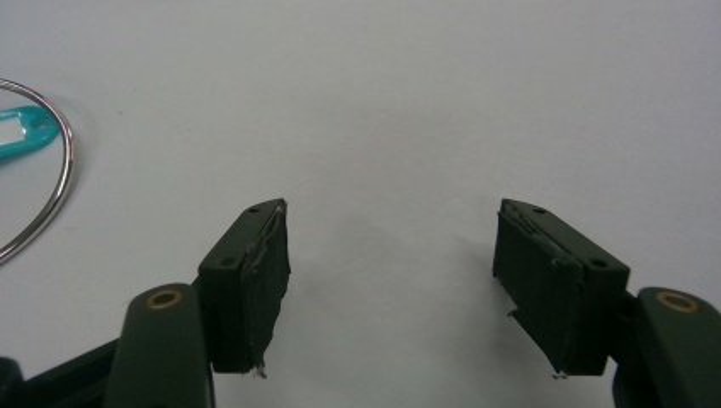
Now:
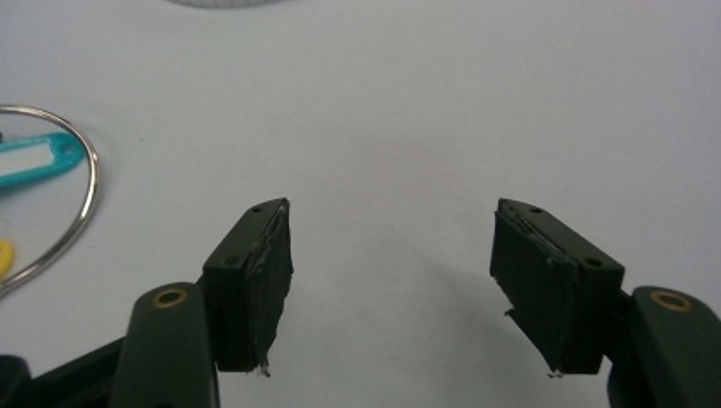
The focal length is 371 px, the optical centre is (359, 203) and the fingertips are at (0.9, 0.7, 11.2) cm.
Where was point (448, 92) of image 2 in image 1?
[447, 63]
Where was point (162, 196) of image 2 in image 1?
[143, 174]
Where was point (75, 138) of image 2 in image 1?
[47, 112]
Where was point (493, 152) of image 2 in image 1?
[496, 129]
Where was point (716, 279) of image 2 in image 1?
out of view
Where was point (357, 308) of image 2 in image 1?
[356, 305]
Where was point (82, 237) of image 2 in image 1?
[58, 218]
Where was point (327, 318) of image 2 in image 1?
[326, 311]
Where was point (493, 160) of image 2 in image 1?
[496, 138]
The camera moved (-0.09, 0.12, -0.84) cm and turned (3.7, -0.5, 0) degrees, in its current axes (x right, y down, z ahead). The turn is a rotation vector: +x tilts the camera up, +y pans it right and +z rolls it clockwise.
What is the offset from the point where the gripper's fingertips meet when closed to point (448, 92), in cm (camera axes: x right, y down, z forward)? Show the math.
In image 1: (447, 63)
Lens distortion: small
Corrected for the turn = (447, 63) rotated by (-3.7, 0.5, 0) degrees = (448, 89)
Shift in y = 89 - 92 = -3 px, too small to triangulate
Depth by eye ≈ 17.2 cm
Right of the camera = (x - centre x) · depth / focal length = (448 - 359) · 17.2 / 371 = 4.1 cm
Down from the camera = (y - centre y) · depth / focal length = (92 - 203) · 17.2 / 371 = -5.1 cm
From the fingertips = (right, down, depth) - fingertips = (4.1, -5.1, 17.2) - (0.9, 0.7, 11.2) = (3.2, -5.8, 6.0) cm
Would closing now pinch that exact spot? no
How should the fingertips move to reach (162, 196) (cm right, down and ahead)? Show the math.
In image 1: (143, 174)
Lens distortion: small
Corrected for the turn = (143, 174) rotated by (-3.7, 0.5, 0) degrees = (148, 198)
Shift in x = 148 - 162 = -14 px
Pixels from centre = 148 - 359 = -211 px
Depth = (focal length · move right - pixels from centre · move ahead) / shift = (371 · (-0.09) - (-211) · (-0.84)) / (-14) = (-33.39 - 177.24) / (-14) = -210.63 / (-14) = 15.0 cm
Right of the camera = (x - centre x) · depth / focal length = (162 - 359) · 15.0 / 371 = -8.0 cm
Down from the camera = (y - centre y) · depth / focal length = (196 - 203) · 15.0 / 371 = -0.3 cm
From the fingertips = (right, down, depth) - fingertips = (-8.0, -0.3, 15.0) - (0.9, 0.7, 11.2) = (-8.9, -1.0, 3.8) cm
Would closing now pinch that exact spot? no
